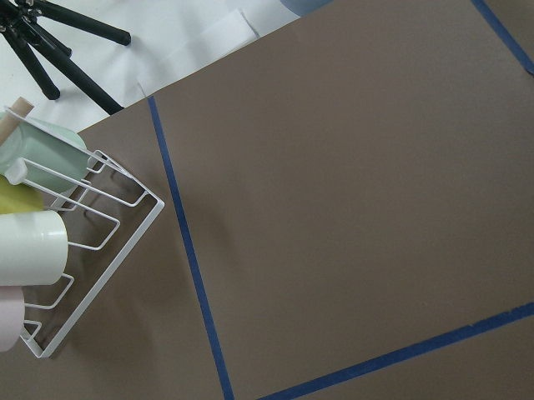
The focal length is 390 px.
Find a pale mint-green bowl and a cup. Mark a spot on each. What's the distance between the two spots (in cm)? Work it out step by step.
Pale mint-green bowl: at (30, 143), depth ~ 35.3 cm
Cup: at (34, 243), depth ~ 35.7 cm
Difference in the image plane ~ 9.2 cm
Depth difference = 35.7 - 35.3 = 0.4 cm
Total distance = sqrt(difference in the image plane**2 + depth difference**2) = sqrt(9.2**2 + 0.4**2) = 9.2 cm
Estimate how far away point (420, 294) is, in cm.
35.8
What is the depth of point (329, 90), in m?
0.45
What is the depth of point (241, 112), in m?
0.47
